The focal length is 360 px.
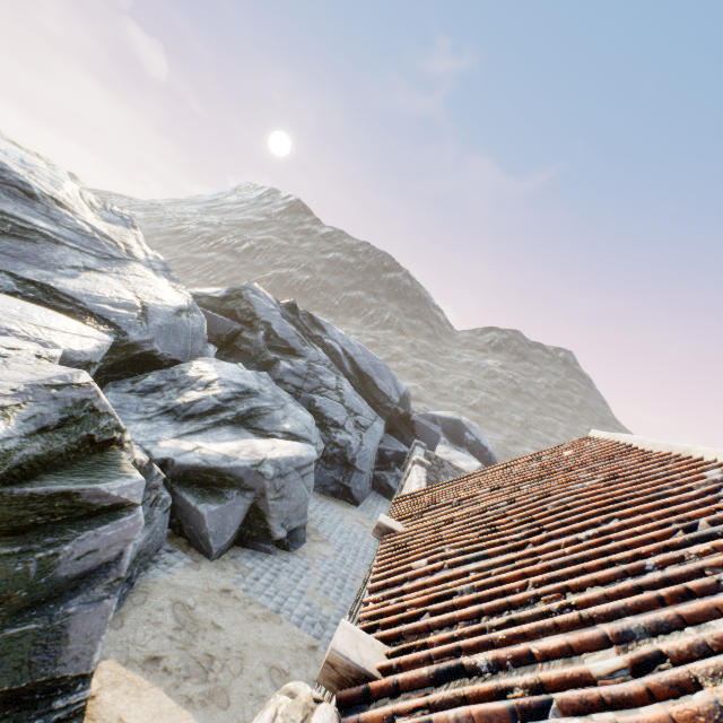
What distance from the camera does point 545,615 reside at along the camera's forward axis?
8.54 feet

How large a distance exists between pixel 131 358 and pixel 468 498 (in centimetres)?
967

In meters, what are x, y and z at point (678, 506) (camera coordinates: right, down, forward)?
(2.97, 1.36, 3.39)

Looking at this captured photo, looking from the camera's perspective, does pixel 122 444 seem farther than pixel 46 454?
Yes

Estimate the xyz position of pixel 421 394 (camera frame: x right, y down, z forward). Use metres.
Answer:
(9.59, 5.29, 57.38)

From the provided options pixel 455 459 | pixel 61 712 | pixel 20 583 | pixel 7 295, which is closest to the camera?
pixel 20 583

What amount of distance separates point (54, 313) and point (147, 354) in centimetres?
270

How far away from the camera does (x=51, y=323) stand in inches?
293

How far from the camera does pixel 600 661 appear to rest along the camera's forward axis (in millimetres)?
2051

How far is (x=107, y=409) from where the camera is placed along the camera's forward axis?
16.6 ft

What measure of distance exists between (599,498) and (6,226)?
14.5 metres

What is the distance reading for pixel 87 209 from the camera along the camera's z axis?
44.6 feet

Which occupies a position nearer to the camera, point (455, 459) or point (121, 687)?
point (121, 687)

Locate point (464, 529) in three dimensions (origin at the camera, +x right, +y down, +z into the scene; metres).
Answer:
(1.34, 2.17, 4.68)

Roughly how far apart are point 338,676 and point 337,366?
59.5 ft

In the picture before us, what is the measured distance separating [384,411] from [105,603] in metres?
17.0

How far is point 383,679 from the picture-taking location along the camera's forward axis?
244 cm

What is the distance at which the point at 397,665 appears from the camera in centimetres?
256

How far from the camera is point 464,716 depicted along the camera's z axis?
197 cm

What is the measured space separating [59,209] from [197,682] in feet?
44.8

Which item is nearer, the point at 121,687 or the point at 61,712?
the point at 61,712

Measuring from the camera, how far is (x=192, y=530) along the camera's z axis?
7980 millimetres

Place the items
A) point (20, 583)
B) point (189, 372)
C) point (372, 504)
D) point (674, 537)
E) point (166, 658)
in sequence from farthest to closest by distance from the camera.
point (372, 504), point (189, 372), point (166, 658), point (20, 583), point (674, 537)
